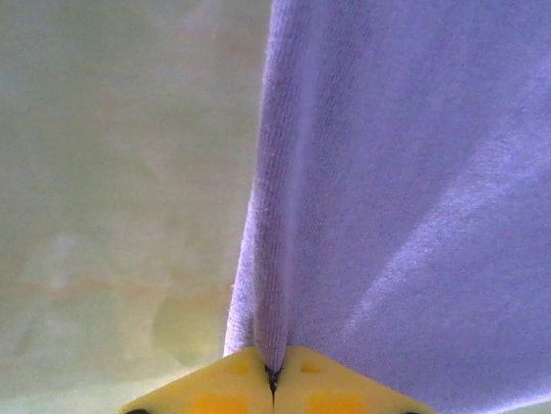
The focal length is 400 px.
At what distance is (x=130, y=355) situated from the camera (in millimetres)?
86

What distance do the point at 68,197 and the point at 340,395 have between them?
5.9cm

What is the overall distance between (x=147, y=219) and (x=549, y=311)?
0.465ft

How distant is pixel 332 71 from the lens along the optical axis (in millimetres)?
77

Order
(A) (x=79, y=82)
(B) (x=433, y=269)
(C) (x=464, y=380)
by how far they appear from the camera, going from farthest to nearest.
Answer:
(C) (x=464, y=380) → (B) (x=433, y=269) → (A) (x=79, y=82)

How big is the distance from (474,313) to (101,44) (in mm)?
125

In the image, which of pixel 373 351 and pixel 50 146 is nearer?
pixel 50 146

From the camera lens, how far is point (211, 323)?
9.2cm

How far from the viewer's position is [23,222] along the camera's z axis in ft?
0.22

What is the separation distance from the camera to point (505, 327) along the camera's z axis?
135mm

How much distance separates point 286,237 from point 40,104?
0.168 ft

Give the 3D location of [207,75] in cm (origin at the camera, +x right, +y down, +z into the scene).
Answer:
(-1.2, -2.2, 6.9)

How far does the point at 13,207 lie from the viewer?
65mm

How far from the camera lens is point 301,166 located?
0.270 ft

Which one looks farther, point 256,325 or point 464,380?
point 464,380

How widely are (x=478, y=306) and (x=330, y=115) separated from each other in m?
0.09

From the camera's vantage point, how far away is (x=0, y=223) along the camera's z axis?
0.215 feet

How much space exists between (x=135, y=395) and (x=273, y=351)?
35mm

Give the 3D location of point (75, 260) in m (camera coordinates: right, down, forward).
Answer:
(-0.037, 0.010, 0.073)

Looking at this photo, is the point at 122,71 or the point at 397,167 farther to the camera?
the point at 397,167

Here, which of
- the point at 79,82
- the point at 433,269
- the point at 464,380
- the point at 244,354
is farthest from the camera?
the point at 464,380

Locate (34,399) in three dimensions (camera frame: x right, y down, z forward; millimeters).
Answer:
(-51, 40, 82)

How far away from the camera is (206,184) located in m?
0.08
